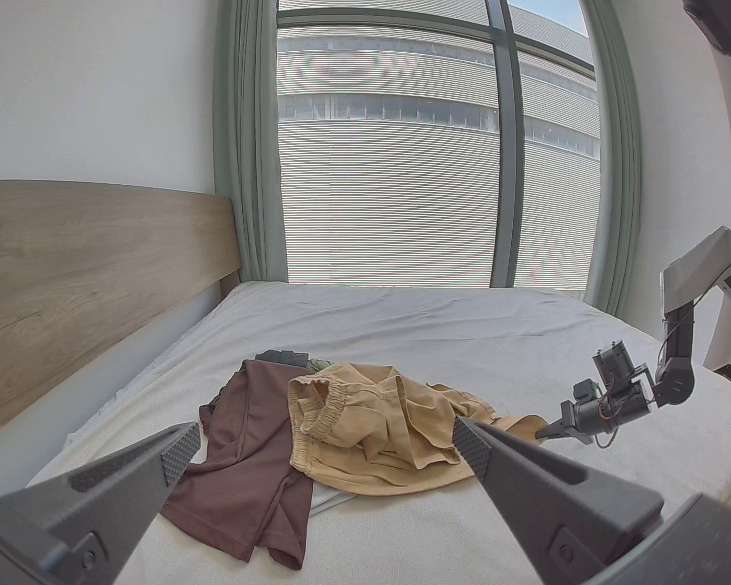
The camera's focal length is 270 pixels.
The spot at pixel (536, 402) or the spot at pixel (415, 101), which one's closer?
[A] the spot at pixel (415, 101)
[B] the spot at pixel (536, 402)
[B] the spot at pixel (536, 402)
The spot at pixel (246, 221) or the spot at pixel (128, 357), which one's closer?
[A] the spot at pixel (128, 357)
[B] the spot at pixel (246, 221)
[A] the spot at pixel (128, 357)
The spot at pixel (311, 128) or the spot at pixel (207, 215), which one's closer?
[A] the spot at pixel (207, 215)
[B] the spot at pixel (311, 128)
[A] the spot at pixel (207, 215)
